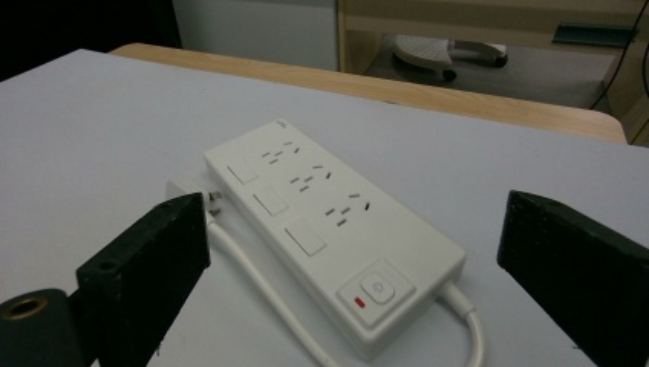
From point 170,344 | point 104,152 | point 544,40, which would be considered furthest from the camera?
point 544,40

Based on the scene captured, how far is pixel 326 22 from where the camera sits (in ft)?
4.739

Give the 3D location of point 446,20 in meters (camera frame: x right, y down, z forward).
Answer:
(0.478, -0.637, 1.294)

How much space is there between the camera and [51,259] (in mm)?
249

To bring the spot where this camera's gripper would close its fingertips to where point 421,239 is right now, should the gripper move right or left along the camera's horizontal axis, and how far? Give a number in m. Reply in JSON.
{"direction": "right", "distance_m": 0.053}

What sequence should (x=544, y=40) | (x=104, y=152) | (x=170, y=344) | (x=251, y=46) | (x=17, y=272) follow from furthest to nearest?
(x=251, y=46) → (x=544, y=40) → (x=104, y=152) → (x=17, y=272) → (x=170, y=344)

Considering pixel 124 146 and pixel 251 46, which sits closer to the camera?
pixel 124 146

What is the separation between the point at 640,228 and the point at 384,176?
7.31 inches

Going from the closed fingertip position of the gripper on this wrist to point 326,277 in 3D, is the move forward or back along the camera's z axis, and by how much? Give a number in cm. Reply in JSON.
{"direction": "forward", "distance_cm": 8.3}

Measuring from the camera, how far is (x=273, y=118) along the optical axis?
0.376m

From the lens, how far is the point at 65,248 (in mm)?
255

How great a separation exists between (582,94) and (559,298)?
76.48 inches

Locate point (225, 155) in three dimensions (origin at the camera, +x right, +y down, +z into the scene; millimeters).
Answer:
(-85, -24, 290)

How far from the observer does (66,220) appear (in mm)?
277

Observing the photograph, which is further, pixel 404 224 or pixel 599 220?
pixel 599 220

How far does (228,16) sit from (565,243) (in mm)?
1825

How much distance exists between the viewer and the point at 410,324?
195 mm

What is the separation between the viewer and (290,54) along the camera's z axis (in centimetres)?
161.5

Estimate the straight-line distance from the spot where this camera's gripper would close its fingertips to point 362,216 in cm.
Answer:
11.9

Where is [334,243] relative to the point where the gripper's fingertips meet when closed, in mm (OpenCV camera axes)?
(-2, 32, 100)

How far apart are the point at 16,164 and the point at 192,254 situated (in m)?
0.386

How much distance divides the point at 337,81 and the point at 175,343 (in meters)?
0.386

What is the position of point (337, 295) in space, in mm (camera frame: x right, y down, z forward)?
(8, 63, 186)

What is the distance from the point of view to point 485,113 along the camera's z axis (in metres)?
0.394

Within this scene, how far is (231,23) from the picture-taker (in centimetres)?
163.4

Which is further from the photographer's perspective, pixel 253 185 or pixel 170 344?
pixel 253 185

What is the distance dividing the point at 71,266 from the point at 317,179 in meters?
0.192
